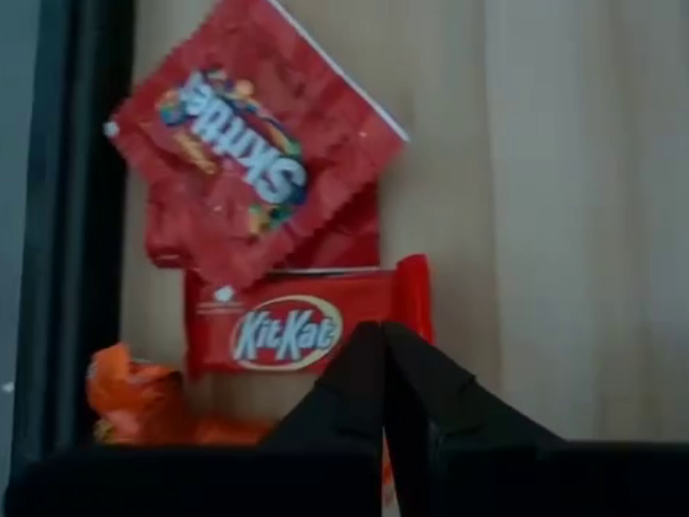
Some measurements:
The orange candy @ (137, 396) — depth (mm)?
134

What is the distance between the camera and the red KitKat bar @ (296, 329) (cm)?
14

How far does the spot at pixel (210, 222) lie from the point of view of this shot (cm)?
15

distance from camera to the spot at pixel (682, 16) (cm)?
13

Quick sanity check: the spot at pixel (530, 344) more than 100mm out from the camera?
Yes

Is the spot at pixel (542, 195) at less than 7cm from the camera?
No

